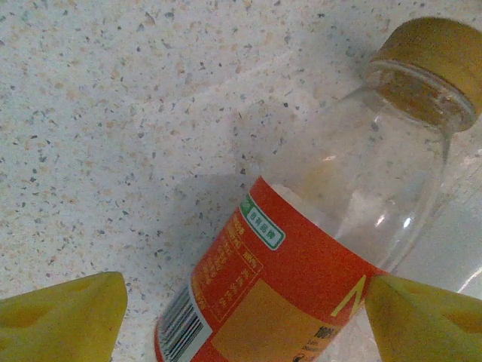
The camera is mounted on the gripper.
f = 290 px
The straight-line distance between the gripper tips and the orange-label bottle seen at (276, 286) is 1.0cm.
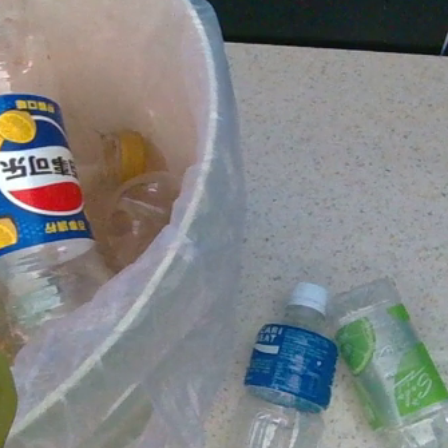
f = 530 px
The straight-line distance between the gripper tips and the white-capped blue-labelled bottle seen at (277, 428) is 28.6cm.
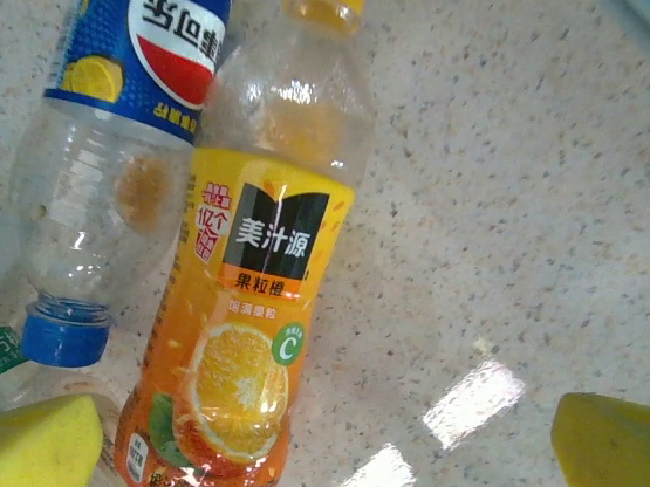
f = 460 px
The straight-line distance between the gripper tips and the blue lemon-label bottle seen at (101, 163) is 12.6cm.
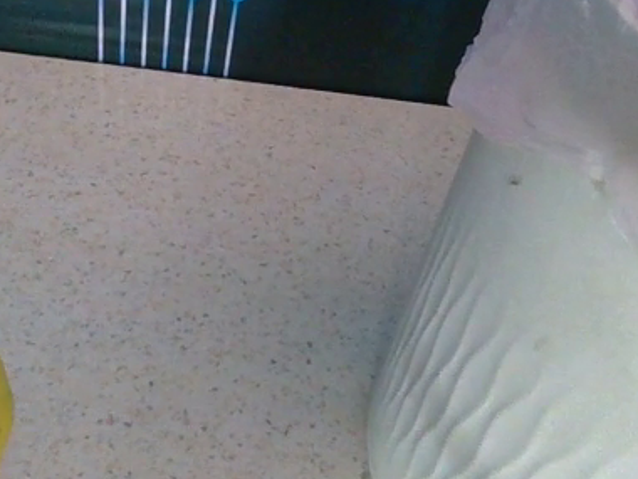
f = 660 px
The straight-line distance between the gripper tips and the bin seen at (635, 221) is 10.4cm.
